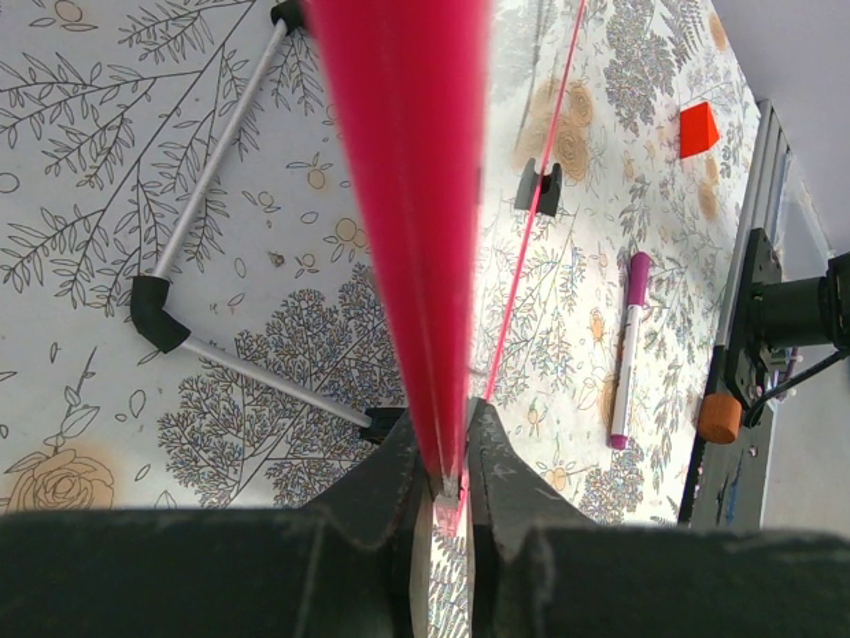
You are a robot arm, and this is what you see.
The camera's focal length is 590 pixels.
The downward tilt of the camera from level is 48 deg.
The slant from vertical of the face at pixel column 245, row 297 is 90 deg.
